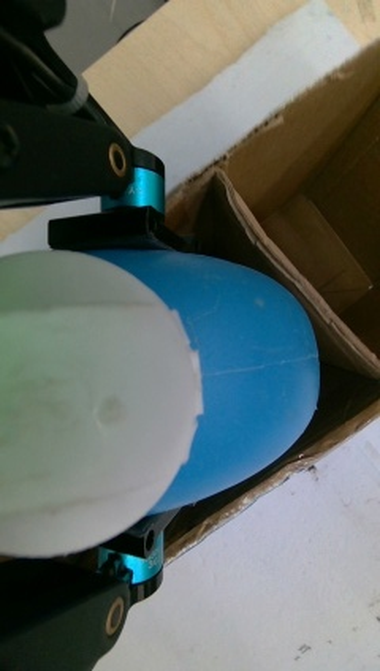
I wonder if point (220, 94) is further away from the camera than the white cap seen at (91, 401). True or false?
true

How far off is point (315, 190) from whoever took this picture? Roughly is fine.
0.26m

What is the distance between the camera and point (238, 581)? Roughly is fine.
0.28m

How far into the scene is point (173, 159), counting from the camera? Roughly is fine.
0.28m

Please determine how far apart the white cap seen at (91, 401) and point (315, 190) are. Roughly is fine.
0.26m

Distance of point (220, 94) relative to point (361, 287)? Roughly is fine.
0.20m

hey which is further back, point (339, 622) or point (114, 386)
point (339, 622)

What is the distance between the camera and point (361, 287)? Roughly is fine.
0.28m

